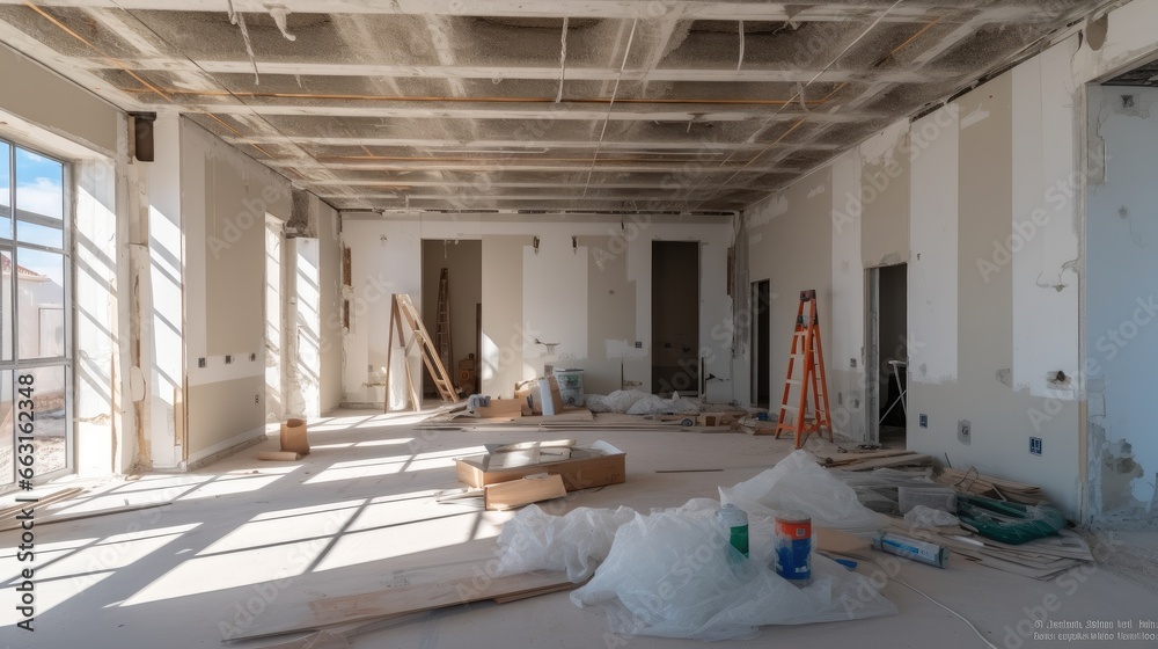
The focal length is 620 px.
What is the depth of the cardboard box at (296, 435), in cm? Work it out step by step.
Endpoints: (300, 418), (300, 456)
True size ≈ 38.1 cm
Size in pixels = 456 - 418 = 38 px
Distance from the camera = focal length · true size / size in pixels = 620 · 38.1 / 38 = 621.6 cm
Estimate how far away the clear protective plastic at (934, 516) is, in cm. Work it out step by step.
Endpoints: (903, 516), (959, 521)
True size ≈ 36.2 cm
Size in pixels = √((959 - 903)² + (521 - 516)²) = 56 px
Distance from the camera = focal length · true size / size in pixels = 620 · 36.2 / 56 = 400.8 cm
